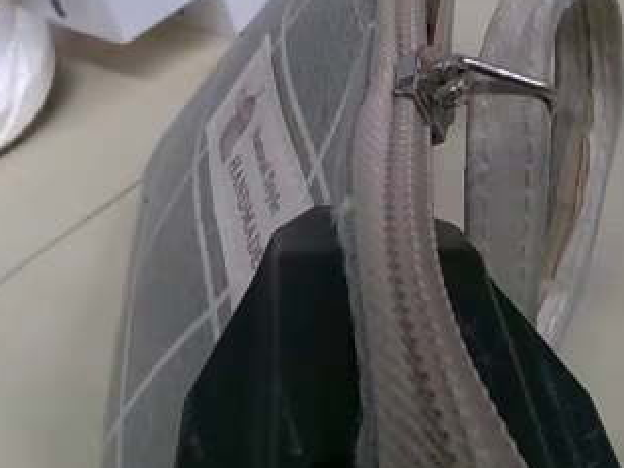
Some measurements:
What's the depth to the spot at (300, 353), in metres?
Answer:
0.067 metres
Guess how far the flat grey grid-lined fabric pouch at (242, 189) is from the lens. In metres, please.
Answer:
0.133 metres
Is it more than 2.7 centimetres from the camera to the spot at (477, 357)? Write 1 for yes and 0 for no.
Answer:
1
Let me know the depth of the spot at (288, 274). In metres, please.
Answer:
0.073 metres
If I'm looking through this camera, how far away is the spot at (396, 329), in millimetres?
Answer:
66 millimetres
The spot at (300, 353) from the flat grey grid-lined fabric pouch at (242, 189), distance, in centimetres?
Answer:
6.9 centimetres
